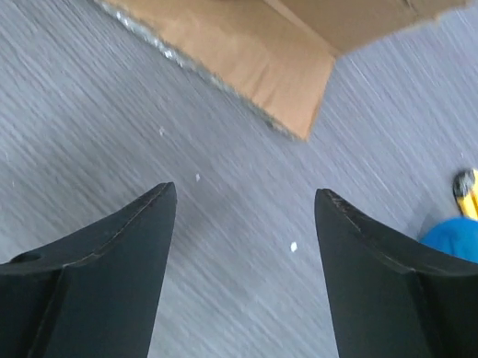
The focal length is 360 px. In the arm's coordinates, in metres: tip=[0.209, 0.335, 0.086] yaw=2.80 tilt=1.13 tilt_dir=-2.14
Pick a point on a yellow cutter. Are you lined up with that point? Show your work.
Yellow cutter: at (468, 191)
Where the gripper would land if it went straight down: (192, 206)
Error right in the image ≈ 0.249 m
Error up in the image ≈ 0.019 m
Image right, in the arm's axes = (cos(yaw), sin(yaw)) = (cos(2.80), sin(2.80)) = (-0.942, 0.335)
Image up, in the arm's axes = (-sin(yaw), cos(yaw)) = (-0.335, -0.942)
Move = error right · image right + error up · image up = 0.249 · (-0.942, 0.335) + 0.019 · (-0.335, -0.942) = (-0.241, 0.066) m
Goal = tip + move = (0.209, 0.335) + (-0.241, 0.066) = (-0.032, 0.401) m
Distance to move = √((-0.241)² + 0.066²) = 0.250 m
Lined up (within 0.02 m)? 0.250 ≥ 0.02, so no
